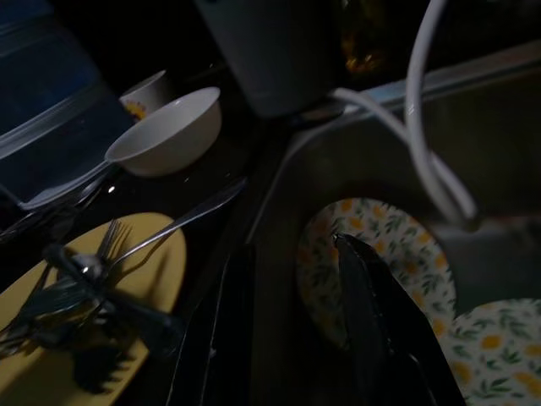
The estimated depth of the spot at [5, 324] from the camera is 25.7cm.
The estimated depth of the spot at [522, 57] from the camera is 31.8cm.
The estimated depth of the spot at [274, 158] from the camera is 36.2cm.
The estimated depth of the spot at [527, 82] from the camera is 31.6cm.
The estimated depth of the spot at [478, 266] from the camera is 36.8cm.
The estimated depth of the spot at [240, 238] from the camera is 27.9cm.
